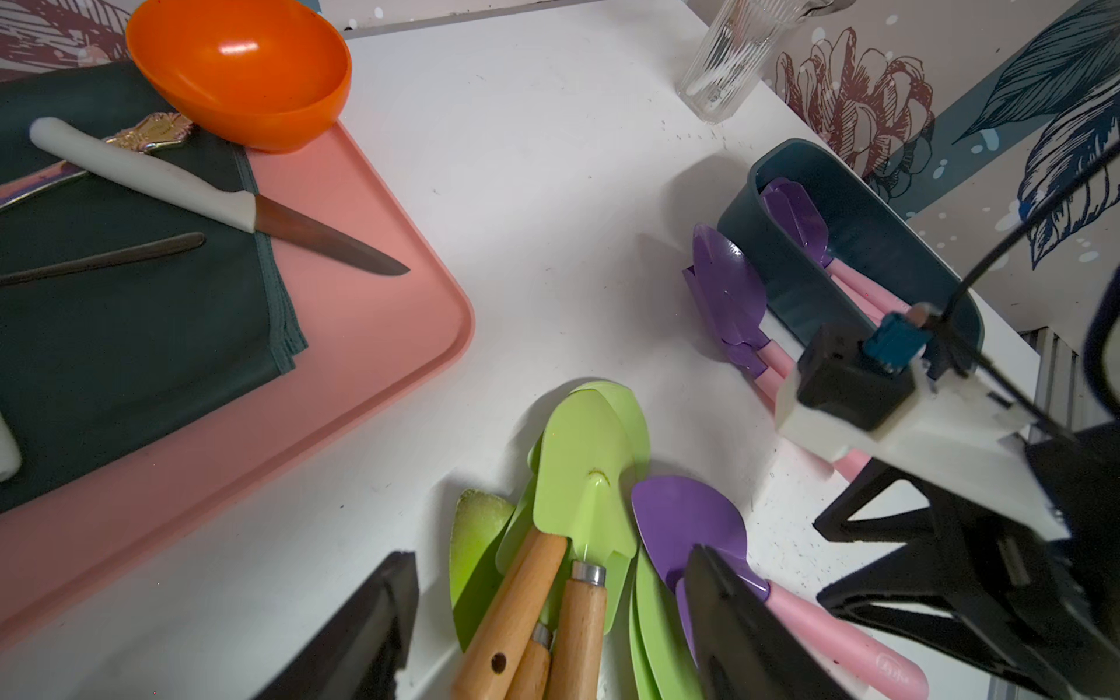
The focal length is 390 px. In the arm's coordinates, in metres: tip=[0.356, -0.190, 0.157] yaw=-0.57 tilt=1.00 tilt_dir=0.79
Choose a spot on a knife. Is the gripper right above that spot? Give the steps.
Knife: at (242, 210)
Where the gripper would land: (479, 568)
Offset right in the image ≈ -0.160 m
Offset up in the image ≈ 0.183 m
Image right, in the arm's axes = (cos(yaw), sin(yaw)) = (cos(-0.57), sin(-0.57)) = (0.842, -0.540)
Image up, in the arm's axes = (-sin(yaw), cos(yaw)) = (0.540, 0.842)
Move = offset right * image right + offset up * image up = -0.160 * (0.842, -0.540) + 0.183 * (0.540, 0.842) = (-0.036, 0.240) m
New position = tip + move = (0.356, -0.190) + (-0.036, 0.240) = (0.320, 0.050) m
Distance to move = sqrt((-0.036)^2 + 0.240^2) = 0.243 m
Lined up (within 0.02 m)? 0.243 >= 0.02, so no
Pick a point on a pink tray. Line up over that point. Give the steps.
Pink tray: at (387, 329)
Where the gripper would land: (479, 568)
Offset right in the image ≈ -0.068 m
Offset up in the image ≈ 0.129 m
Image right, in the arm's axes = (cos(yaw), sin(yaw)) = (cos(-0.57), sin(-0.57)) = (0.842, -0.540)
Image up, in the arm's axes = (-sin(yaw), cos(yaw)) = (0.540, 0.842)
Move = offset right * image right + offset up * image up = -0.068 * (0.842, -0.540) + 0.129 * (0.540, 0.842) = (0.012, 0.145) m
New position = tip + move = (0.356, -0.190) + (0.012, 0.145) = (0.368, -0.045) m
Distance to move = sqrt(0.012^2 + 0.145^2) = 0.145 m
Already lined up (within 0.02 m)? 0.145 >= 0.02, so no
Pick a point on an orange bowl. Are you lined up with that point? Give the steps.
Orange bowl: at (247, 64)
Where the gripper would land: (479, 568)
Offset right in the image ≈ -0.185 m
Offset up in the image ≈ 0.284 m
Image right, in the arm's axes = (cos(yaw), sin(yaw)) = (cos(-0.57), sin(-0.57)) = (0.842, -0.540)
Image up, in the arm's axes = (-sin(yaw), cos(yaw)) = (0.540, 0.842)
Move = offset right * image right + offset up * image up = -0.185 * (0.842, -0.540) + 0.284 * (0.540, 0.842) = (-0.002, 0.339) m
New position = tip + move = (0.356, -0.190) + (-0.002, 0.339) = (0.354, 0.149) m
Distance to move = sqrt((-0.002)^2 + 0.339^2) = 0.339 m
Lined up (within 0.02 m)? 0.339 >= 0.02, so no
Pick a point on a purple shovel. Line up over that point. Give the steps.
Purple shovel: at (686, 516)
Where the gripper would land: (479, 568)
Offset right in the image ≈ 0.124 m
Offset up in the image ≈ 0.026 m
Image right, in the arm's axes = (cos(yaw), sin(yaw)) = (cos(-0.57), sin(-0.57)) = (0.842, -0.540)
Image up, in the arm's axes = (-sin(yaw), cos(yaw)) = (0.540, 0.842)
Move = offset right * image right + offset up * image up = 0.124 * (0.842, -0.540) + 0.026 * (0.540, 0.842) = (0.118, -0.045) m
New position = tip + move = (0.356, -0.190) + (0.118, -0.045) = (0.474, -0.235) m
Distance to move = sqrt(0.118^2 + (-0.045)^2) = 0.126 m
Already lined up (within 0.02 m)? 0.126 >= 0.02, so no
